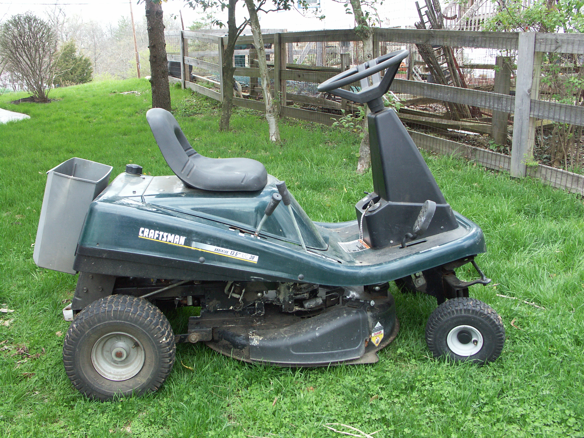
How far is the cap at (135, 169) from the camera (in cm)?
203.9
